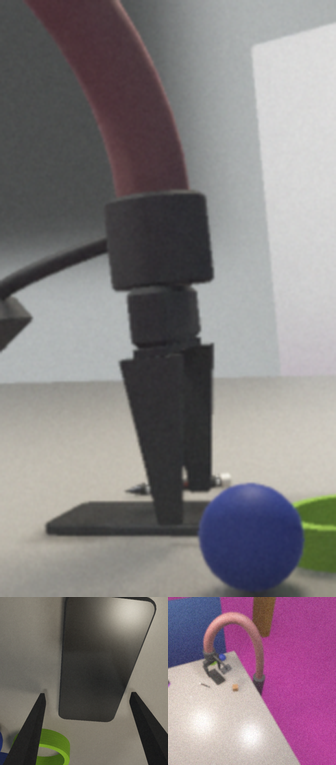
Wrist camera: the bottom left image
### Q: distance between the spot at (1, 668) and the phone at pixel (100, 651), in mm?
The distance is about 104 mm.

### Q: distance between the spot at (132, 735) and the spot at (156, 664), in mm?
The distance is about 126 mm.

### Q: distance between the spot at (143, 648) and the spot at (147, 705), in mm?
The distance is about 83 mm.

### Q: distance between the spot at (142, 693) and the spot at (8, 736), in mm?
The distance is about 202 mm.

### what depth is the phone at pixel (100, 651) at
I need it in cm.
Looks like 14.8 cm.

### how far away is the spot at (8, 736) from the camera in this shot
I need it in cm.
The spot at (8, 736) sits about 24.1 cm away.

